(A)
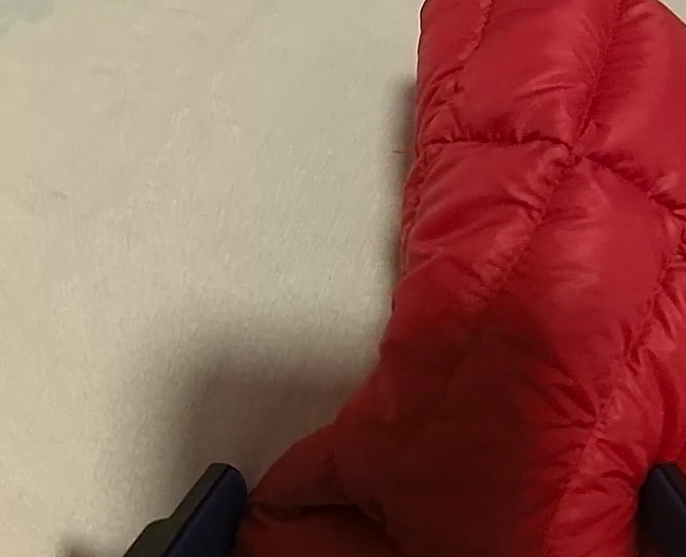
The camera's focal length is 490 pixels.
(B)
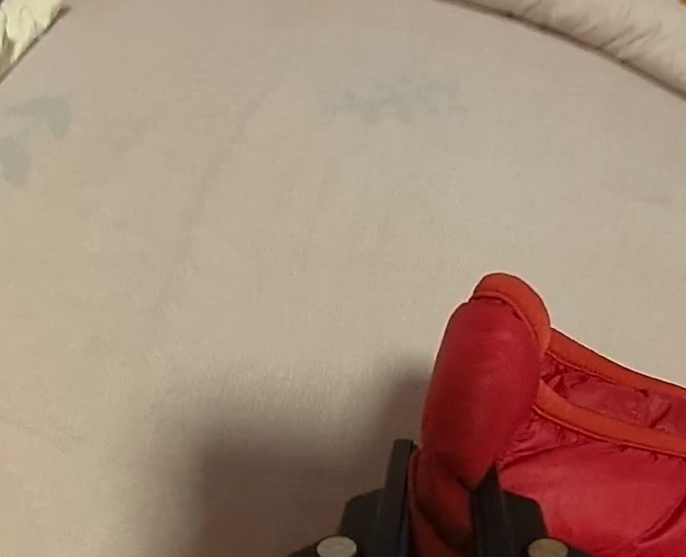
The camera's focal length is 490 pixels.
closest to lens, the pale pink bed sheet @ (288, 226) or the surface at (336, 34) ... The pale pink bed sheet @ (288, 226)
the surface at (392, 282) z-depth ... 9.5 inches
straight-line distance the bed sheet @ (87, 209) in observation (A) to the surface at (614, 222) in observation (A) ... 6.0 inches
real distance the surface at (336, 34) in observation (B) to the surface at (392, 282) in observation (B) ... 9.7 inches
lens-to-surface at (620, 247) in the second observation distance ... 11.0 inches
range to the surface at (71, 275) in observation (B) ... 8.7 inches
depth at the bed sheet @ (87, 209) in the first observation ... 5.8 inches
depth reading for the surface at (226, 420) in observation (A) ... 4.7 inches
